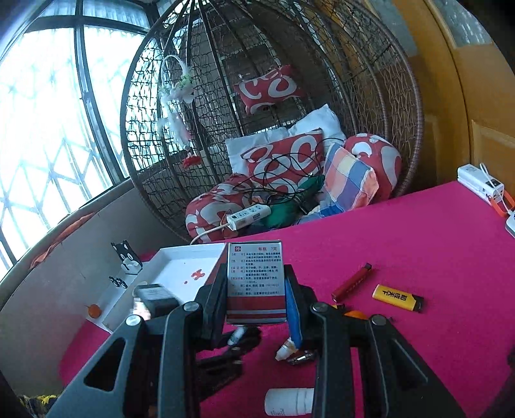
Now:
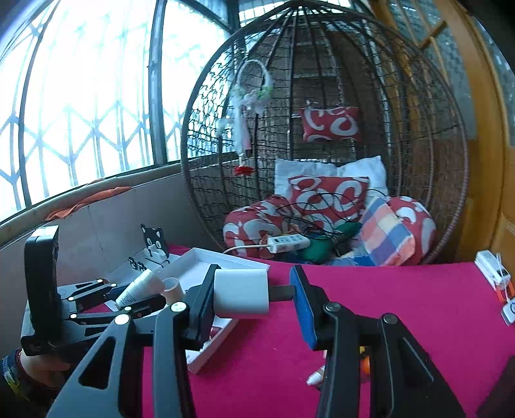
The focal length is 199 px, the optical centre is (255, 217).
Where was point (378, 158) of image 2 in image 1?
[326, 106]
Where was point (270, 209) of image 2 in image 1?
[227, 189]
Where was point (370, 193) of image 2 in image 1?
[327, 142]
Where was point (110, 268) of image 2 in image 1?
[97, 293]
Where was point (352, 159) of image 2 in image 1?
[302, 116]
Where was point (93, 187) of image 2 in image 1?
[61, 225]
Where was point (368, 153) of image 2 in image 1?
[315, 105]
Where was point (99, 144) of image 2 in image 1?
[58, 185]
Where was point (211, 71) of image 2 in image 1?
[133, 81]
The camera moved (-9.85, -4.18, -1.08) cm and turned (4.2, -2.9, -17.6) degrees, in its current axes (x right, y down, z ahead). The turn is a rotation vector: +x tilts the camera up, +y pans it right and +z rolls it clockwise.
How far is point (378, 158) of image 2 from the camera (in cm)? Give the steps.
Match in image 1: (326, 106)
Lens distortion: too large to triangulate
Depth by eye ≈ 80.7 cm
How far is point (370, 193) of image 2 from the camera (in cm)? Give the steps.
Match in image 1: (327, 142)
Lens distortion: too large to triangulate
Depth by eye ≈ 78.2 cm
